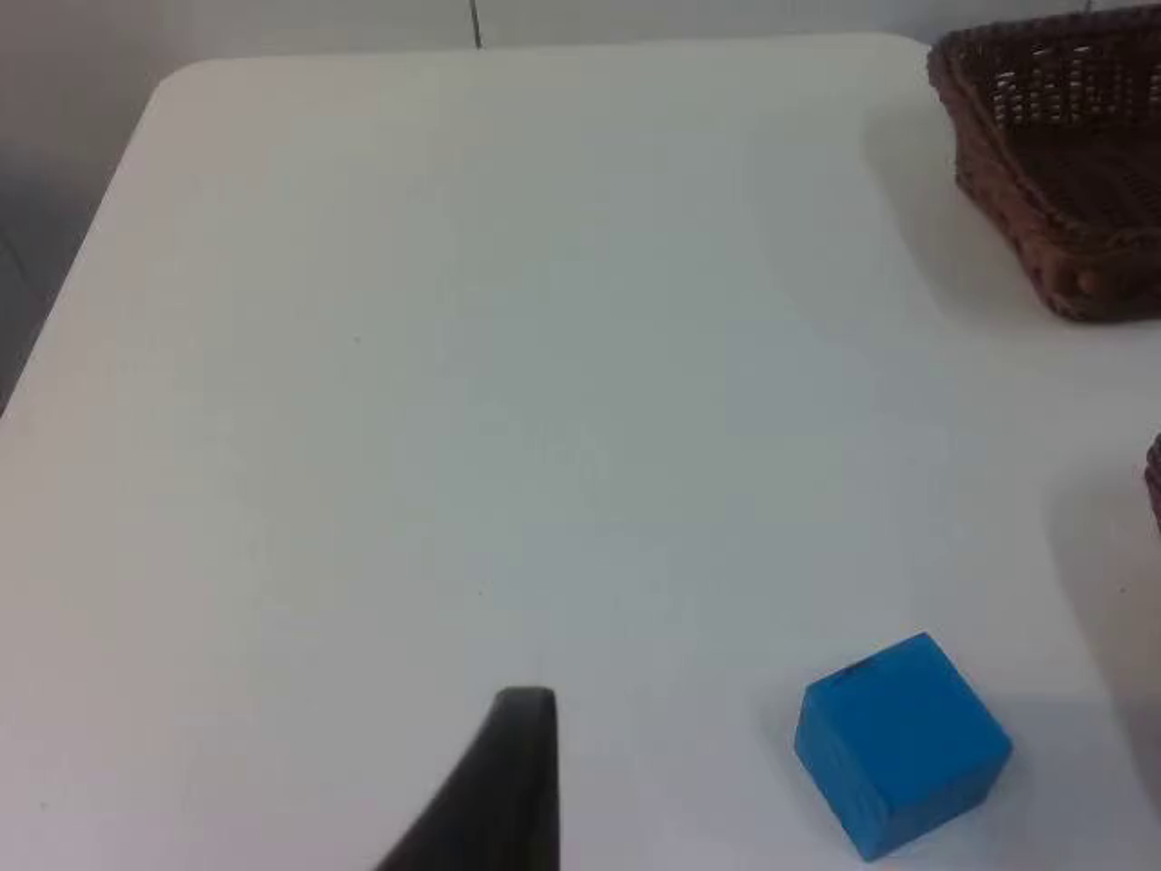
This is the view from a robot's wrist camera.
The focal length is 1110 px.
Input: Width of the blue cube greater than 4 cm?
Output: Yes
